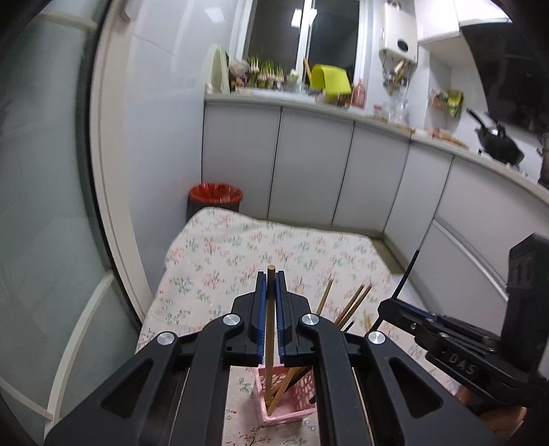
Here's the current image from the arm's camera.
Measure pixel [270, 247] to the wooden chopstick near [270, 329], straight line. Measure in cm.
That's roughly 47.5cm.

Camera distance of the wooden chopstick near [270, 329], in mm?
127mm.

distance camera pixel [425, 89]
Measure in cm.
102.2cm from the camera.

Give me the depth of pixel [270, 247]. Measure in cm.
Pixel [270, 247] sits about 60.2cm away.

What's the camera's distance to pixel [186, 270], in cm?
I'd estimate 45.7cm.

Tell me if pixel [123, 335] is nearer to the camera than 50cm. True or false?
true

